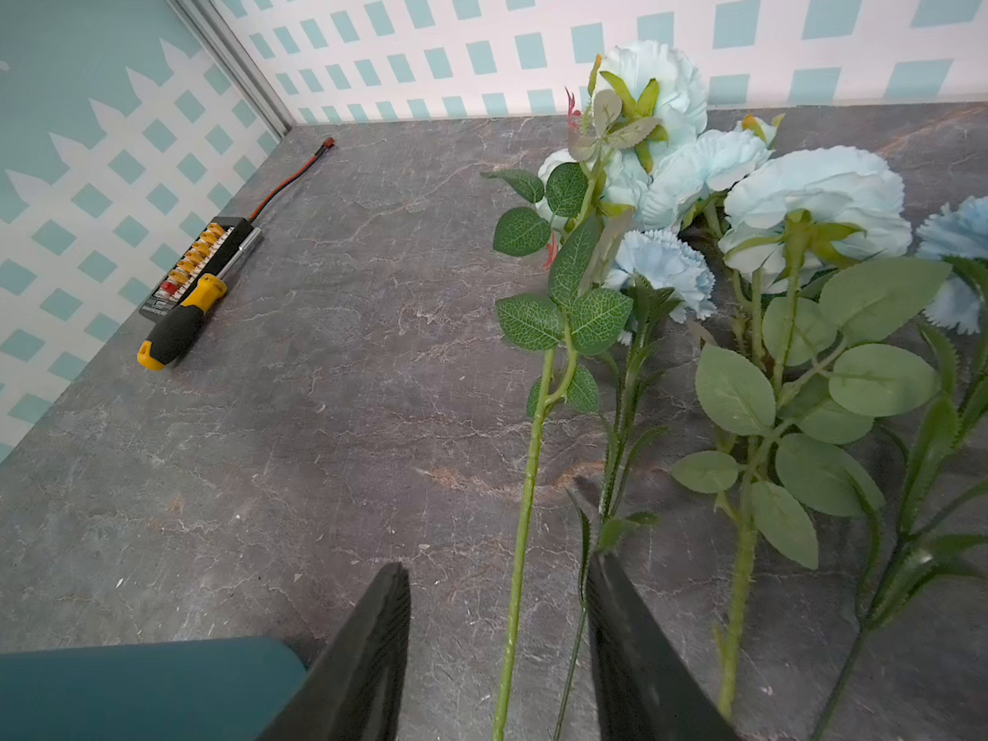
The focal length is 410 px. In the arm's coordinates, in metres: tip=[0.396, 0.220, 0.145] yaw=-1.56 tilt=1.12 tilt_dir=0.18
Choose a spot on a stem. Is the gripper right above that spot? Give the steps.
Stem: at (514, 615)
Going straight down, the gripper lands at: (585, 640)
Gap right in the image ≈ -0.026 m
Gap up in the image ≈ 0.007 m
Image right, in the arm's axes = (cos(yaw), sin(yaw)) = (cos(-1.56), sin(-1.56)) = (0.011, -1.000)
Image up, in the arm's axes = (-sin(yaw), cos(yaw)) = (1.000, 0.011)
Move = gap right × image right + gap up × image up = -0.026 × (0.011, -1.000) + 0.007 × (1.000, 0.011) = (0.007, 0.026) m
Goal = tip + move = (0.396, 0.220) + (0.007, 0.026) = (0.403, 0.246) m
Length of the move = √(0.007² + 0.026²) = 0.027 m
Lined up (within 0.02 m)? 0.027 ≥ 0.02, so no
